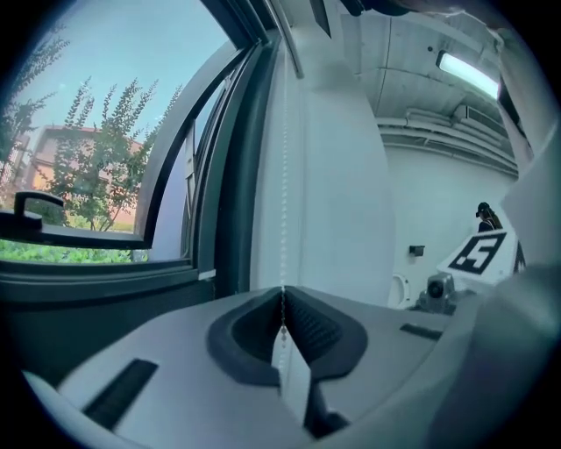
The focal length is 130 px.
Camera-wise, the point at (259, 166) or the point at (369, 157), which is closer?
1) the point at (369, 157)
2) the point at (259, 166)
1
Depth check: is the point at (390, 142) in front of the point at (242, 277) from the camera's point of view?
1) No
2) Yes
1
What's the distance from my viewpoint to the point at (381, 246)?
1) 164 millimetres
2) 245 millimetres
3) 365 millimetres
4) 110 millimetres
1
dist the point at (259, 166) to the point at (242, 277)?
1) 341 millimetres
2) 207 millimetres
2
